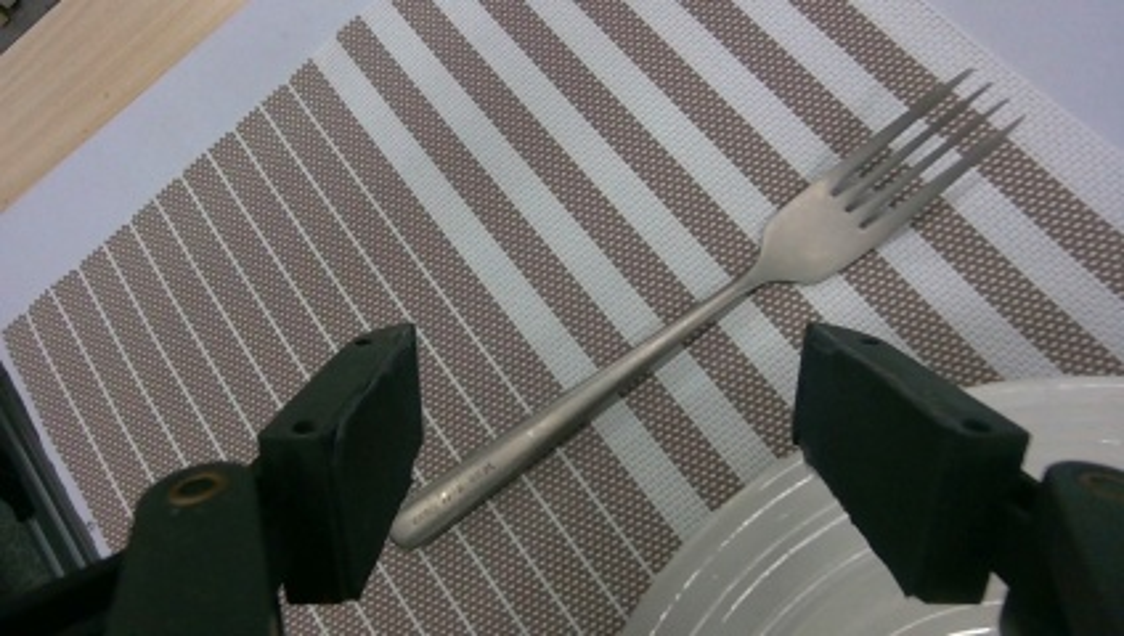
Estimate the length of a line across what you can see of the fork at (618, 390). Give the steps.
Real size ≈ 19.5 cm
Endpoints: (421, 545), (968, 117)
Size in pixels = √((968 - 421)² + (545 - 117)²) = 695 px
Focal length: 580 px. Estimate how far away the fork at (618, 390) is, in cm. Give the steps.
Depth = focal length × real size / size in pixels = 580 × 19.5 / 695 = 16.3 cm
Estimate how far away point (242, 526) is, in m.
0.061
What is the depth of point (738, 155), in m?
0.168
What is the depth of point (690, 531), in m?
0.154
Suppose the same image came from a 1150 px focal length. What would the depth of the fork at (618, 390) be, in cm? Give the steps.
Depth = focal length × real size / size in pixels = 1150 × 19.5 / 695 = 32.3 cm
